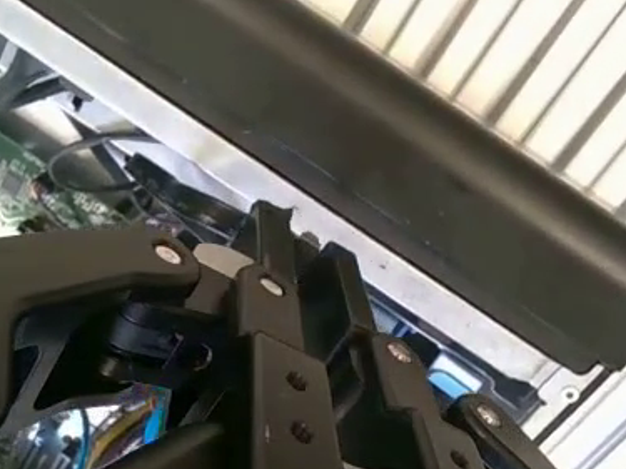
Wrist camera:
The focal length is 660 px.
Between pixel (169, 136) and pixel (446, 62), the nearer to the camera turns out to be pixel (169, 136).
As the crow flies, pixel (361, 44) to pixel (169, 136) is 6 centimeters.
Measured from the camera, pixel (506, 386) is 20 centimeters away.
